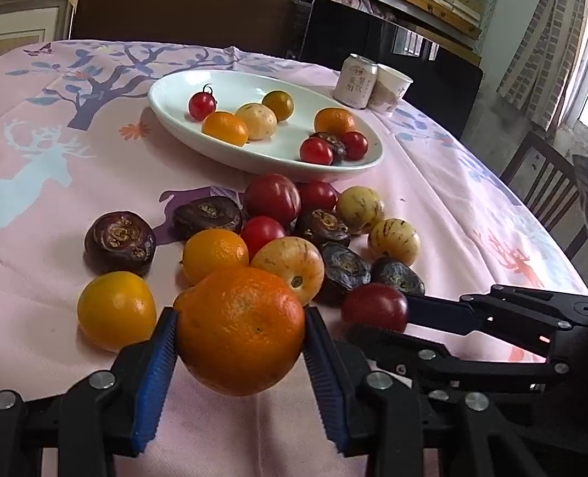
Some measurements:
Q1. Quick one: how much further out is pixel 150,51 than pixel 336,329? Tell me briefly.
A1. By about 12.2 inches.

Q2. Quick one: how much further out is pixel 240,261 than pixel 213,334? Tell me briefly.
A2. By about 3.2 inches.

Q3. Quick one: how much further out is pixel 356,60 than pixel 51,80? Tell me briefly.
A3. By about 7.5 inches.

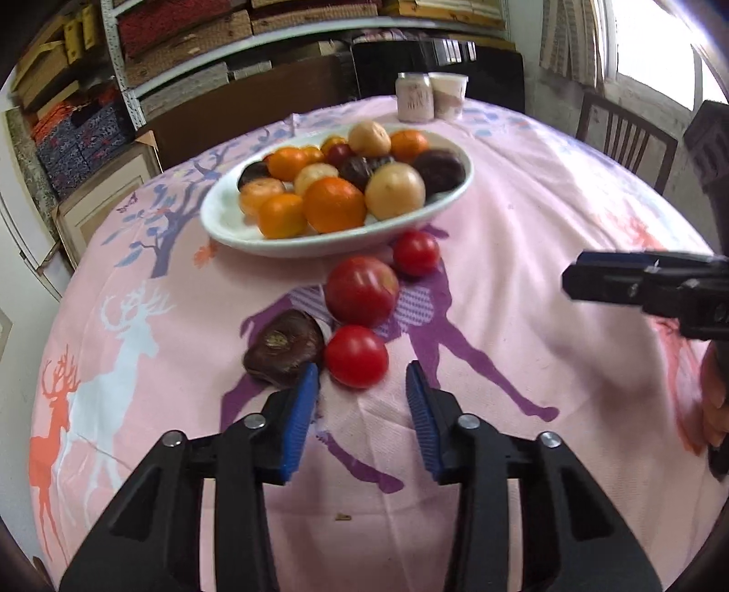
Q4. Quick one: how much further out is the paper cup at pixel 449,94 than the red apple at pixel 362,290? Tell me briefly.
A4. By about 9.2 inches.

Q5. Quick one: how much further out is the drink can at pixel 413,97 than pixel 336,148? Tell me briefly.
A5. By about 5.1 inches.

Q6. Quick one: how much further out is pixel 448,172 than pixel 272,363? Tell me briefly.
A6. By about 1.6 inches.

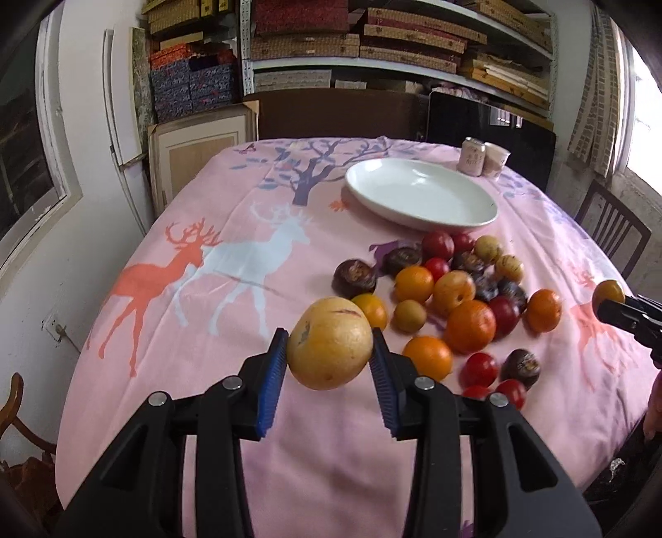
Q7. Quick one: how much further out is the bare white plate at pixel 422,194 than the pale yellow melon-like fruit at pixel 330,342? Tell me briefly.
A7. By about 12.1 inches.

Q8. Quick one: how much further out is pixel 135,236 than pixel 502,347? Tell me briefly.
A8. By about 36.8 inches.

